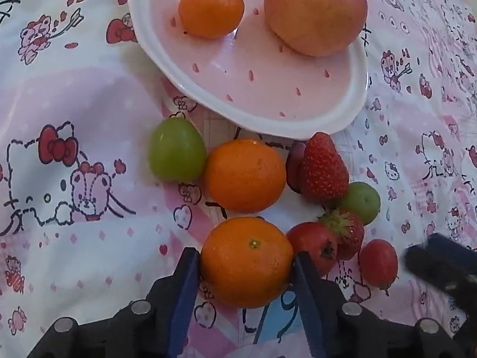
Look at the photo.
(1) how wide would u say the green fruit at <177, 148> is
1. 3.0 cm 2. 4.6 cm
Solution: 1
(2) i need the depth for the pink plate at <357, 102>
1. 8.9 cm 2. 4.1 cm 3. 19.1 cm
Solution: 3
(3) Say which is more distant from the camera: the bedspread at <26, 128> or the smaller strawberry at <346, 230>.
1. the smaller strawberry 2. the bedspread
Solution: 1
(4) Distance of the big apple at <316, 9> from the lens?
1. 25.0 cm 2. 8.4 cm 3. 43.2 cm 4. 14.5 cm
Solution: 4
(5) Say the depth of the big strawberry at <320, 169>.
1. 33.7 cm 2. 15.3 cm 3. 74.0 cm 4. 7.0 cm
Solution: 2
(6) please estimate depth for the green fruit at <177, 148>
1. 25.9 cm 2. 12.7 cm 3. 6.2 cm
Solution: 2
